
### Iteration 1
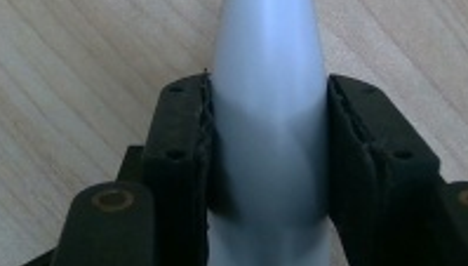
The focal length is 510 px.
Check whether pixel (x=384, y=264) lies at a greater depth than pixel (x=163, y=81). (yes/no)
no
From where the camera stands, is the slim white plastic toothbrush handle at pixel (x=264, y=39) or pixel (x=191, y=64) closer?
slim white plastic toothbrush handle at pixel (x=264, y=39)
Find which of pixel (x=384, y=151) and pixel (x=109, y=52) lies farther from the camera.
pixel (x=109, y=52)

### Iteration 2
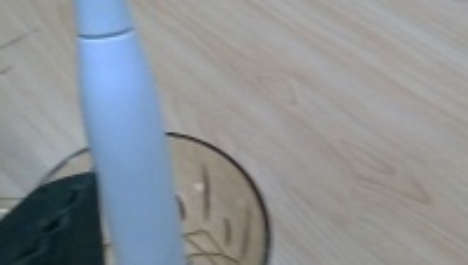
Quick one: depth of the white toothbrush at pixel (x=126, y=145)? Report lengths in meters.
0.147
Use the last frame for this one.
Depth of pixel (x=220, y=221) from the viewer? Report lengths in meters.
0.203
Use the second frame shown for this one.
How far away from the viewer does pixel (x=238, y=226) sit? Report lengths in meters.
0.191
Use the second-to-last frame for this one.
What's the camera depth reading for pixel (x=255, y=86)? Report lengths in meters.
0.088
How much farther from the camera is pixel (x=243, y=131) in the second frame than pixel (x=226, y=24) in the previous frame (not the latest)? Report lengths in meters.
0.212
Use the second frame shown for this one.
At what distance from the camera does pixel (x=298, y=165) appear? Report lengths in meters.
0.287
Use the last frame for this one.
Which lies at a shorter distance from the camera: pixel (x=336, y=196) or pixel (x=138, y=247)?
pixel (x=138, y=247)
